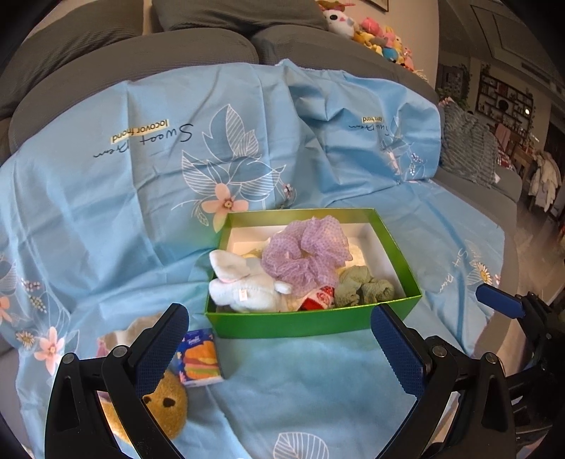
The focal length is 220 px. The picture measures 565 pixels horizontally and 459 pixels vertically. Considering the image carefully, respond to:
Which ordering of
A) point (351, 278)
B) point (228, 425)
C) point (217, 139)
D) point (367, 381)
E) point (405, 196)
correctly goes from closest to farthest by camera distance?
point (228, 425), point (367, 381), point (351, 278), point (217, 139), point (405, 196)

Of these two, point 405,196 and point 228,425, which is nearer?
point 228,425

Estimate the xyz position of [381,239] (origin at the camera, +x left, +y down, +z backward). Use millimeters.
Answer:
(-179, -3, -355)

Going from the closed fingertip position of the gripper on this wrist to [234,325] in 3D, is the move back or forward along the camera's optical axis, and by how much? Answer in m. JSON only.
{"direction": "forward", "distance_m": 0.114}

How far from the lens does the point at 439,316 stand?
0.985 ft

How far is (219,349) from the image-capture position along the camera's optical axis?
0.264m

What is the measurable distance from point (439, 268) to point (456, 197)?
469 millimetres

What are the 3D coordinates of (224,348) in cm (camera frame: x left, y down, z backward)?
(7.6, 14.7, -26.5)

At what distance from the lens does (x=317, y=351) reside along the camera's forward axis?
0.260m

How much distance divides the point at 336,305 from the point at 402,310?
0.310 ft

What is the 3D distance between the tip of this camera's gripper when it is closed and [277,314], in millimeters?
109

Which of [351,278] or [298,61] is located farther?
[298,61]

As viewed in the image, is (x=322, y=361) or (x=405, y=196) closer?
(x=322, y=361)

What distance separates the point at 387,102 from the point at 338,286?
0.599m

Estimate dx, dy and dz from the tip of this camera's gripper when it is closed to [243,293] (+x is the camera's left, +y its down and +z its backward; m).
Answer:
(0.041, 0.024, -0.104)

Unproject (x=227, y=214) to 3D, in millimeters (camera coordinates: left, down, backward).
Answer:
(93, -47, -375)

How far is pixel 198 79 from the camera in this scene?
0.286 metres

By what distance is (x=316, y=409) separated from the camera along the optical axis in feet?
0.656

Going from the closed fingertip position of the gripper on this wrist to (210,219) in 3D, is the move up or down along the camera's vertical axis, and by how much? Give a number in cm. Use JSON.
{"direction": "up", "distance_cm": 7.3}

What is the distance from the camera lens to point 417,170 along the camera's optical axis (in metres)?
0.655

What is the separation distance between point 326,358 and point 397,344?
206mm

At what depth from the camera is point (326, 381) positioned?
22.9 centimetres

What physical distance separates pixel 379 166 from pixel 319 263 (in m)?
0.443

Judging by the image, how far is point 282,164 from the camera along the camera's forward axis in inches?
15.65

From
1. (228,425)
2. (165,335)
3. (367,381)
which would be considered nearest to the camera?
(165,335)

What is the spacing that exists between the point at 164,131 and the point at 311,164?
33.0 cm

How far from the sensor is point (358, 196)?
56.7cm
